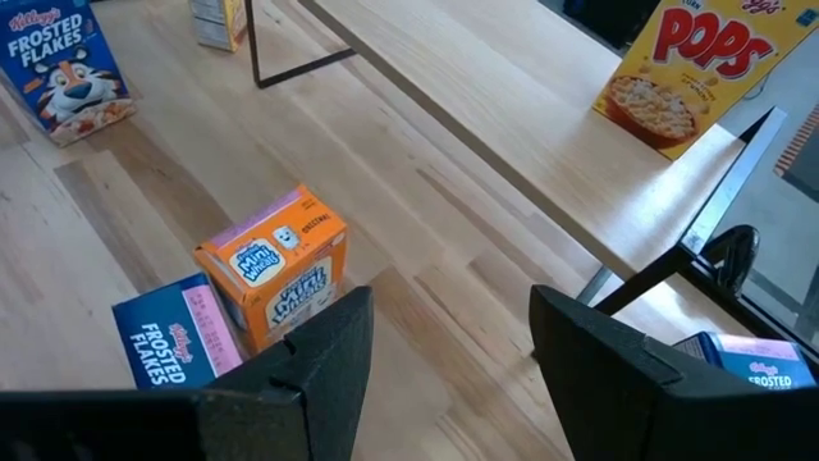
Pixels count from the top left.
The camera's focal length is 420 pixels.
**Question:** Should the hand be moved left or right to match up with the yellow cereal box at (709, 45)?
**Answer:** From what I can see, right.

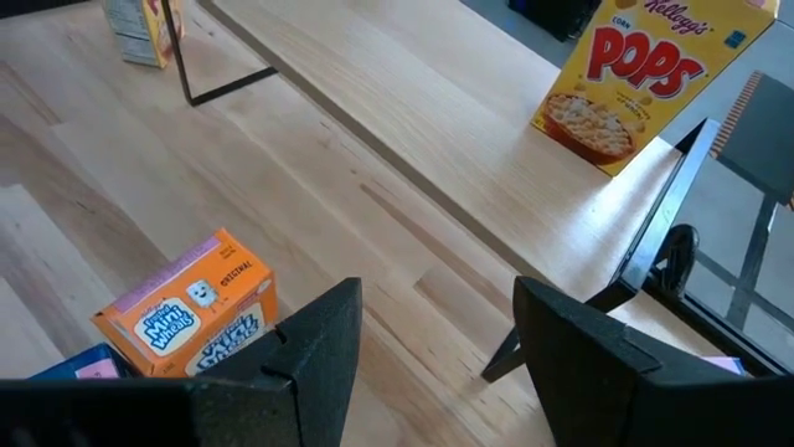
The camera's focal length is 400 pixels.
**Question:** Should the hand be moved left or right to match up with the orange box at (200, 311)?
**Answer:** From what I can see, left.

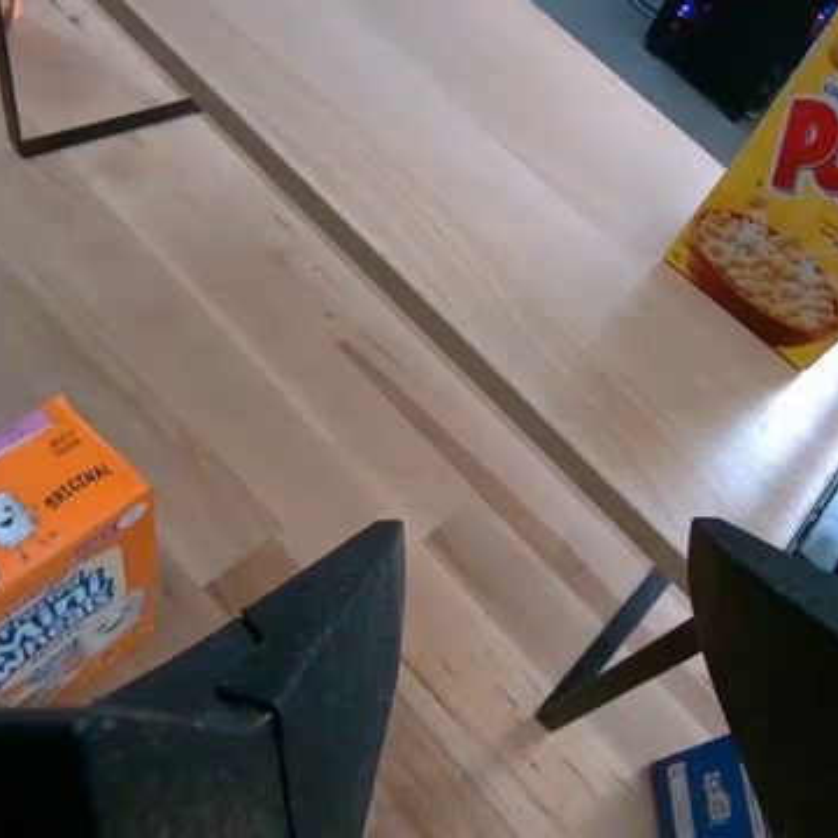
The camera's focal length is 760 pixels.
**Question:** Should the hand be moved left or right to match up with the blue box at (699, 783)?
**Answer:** From what I can see, right.

